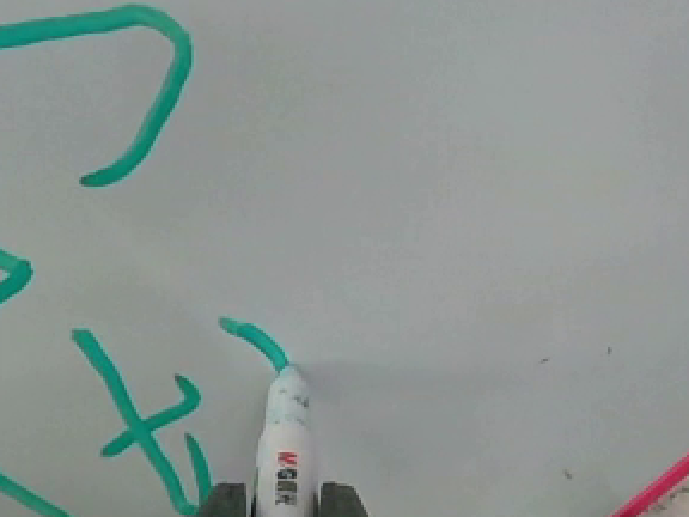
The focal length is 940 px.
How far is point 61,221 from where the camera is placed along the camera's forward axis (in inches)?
5.87

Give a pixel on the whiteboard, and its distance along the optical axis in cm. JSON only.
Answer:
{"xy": [515, 94], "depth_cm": 17.5}

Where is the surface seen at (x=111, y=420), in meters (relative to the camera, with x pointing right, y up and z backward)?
(-0.043, -0.030, -0.169)

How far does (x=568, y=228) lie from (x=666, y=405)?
0.068 meters

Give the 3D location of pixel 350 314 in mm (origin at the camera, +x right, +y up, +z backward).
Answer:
(1, -11, -181)

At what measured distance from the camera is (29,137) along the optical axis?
5.58 inches

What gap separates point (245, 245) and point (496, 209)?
0.051 m

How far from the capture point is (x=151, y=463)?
6.99 inches

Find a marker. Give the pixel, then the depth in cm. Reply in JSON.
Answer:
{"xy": [278, 434], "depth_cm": 15.3}

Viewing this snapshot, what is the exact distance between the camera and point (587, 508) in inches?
9.50

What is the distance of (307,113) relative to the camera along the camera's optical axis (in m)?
0.159

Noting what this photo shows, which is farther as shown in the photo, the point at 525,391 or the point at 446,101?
the point at 525,391

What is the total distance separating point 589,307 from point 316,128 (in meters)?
0.081

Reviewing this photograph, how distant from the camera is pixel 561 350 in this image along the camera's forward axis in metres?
0.210

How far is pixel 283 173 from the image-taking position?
16.2cm

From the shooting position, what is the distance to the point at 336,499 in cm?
13.1

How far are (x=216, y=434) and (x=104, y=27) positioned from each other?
79 millimetres

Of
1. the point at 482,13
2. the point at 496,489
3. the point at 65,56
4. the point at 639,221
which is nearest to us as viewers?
the point at 65,56
